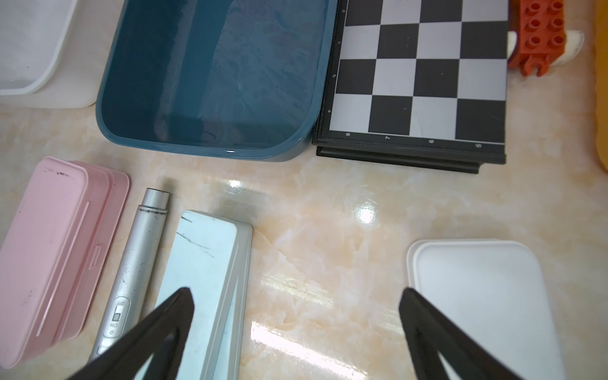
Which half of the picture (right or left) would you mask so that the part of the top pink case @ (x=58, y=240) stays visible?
right
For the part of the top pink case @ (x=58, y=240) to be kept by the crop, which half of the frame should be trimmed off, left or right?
right
